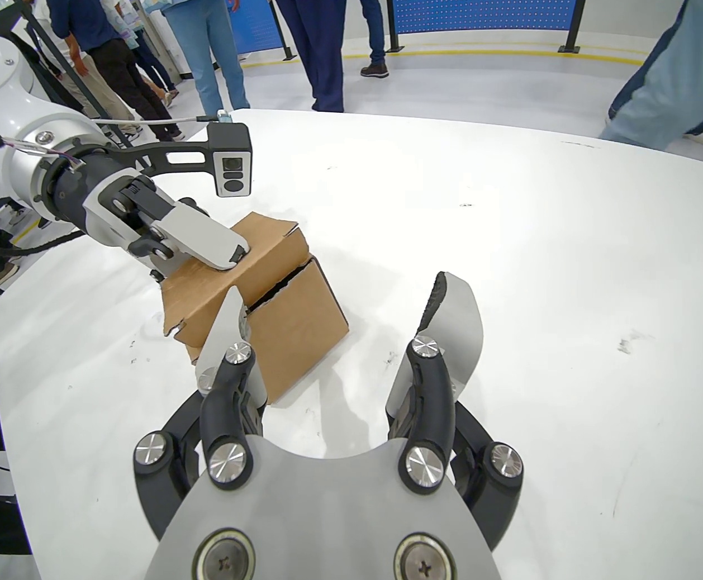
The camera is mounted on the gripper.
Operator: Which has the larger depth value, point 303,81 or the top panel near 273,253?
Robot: Point 303,81
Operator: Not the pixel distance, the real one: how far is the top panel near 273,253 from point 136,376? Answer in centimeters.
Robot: Around 20.4 cm
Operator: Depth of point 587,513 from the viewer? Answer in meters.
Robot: Around 0.127 m
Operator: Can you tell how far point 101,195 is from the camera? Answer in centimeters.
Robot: Around 14.5 cm
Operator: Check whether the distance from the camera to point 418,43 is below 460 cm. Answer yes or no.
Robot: Yes
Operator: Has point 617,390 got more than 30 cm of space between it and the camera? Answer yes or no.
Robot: No
